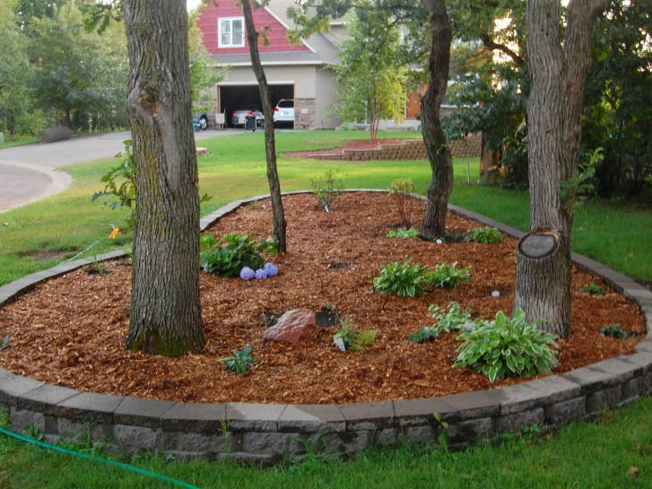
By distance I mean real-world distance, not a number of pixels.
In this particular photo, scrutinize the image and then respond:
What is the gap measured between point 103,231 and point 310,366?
16.7 ft

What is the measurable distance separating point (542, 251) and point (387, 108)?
20576 millimetres

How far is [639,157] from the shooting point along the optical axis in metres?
10.7

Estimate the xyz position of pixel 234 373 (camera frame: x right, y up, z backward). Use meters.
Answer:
(-0.52, -0.74, -4.06)

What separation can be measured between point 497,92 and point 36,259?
8.34 m

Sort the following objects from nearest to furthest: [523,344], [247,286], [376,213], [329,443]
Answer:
[329,443] < [523,344] < [247,286] < [376,213]

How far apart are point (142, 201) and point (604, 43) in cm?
790

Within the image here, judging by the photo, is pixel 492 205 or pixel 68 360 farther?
pixel 492 205

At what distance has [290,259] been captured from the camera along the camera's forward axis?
6.82 m

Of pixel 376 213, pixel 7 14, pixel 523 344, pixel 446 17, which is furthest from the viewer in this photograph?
pixel 7 14

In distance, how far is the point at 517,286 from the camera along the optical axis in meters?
4.66

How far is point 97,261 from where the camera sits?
21.4 ft

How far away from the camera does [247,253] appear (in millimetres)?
6240

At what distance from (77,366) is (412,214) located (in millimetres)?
5947

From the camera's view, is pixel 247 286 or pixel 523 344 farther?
pixel 247 286

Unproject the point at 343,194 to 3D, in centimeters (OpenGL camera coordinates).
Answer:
(28, 80, -1127)

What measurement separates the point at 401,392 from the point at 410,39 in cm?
916

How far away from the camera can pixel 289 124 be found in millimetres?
35869

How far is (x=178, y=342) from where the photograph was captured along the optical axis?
14.1ft

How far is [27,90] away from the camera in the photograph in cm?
3037

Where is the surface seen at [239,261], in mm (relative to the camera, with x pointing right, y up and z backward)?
(-749, -148, -6181)

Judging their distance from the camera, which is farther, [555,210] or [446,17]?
[446,17]

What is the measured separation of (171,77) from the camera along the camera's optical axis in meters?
4.09
